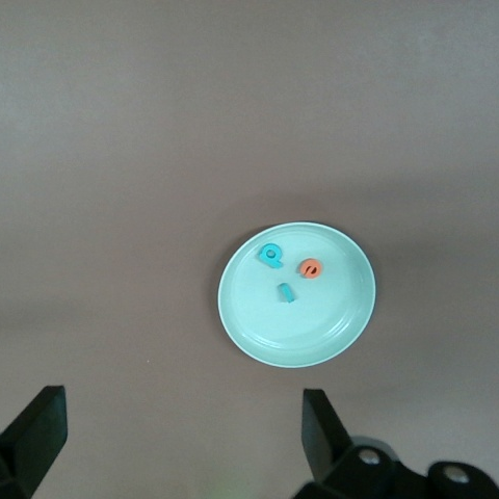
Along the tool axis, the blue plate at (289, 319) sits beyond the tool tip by three hundred sixty-five millimetres.
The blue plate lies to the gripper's right.
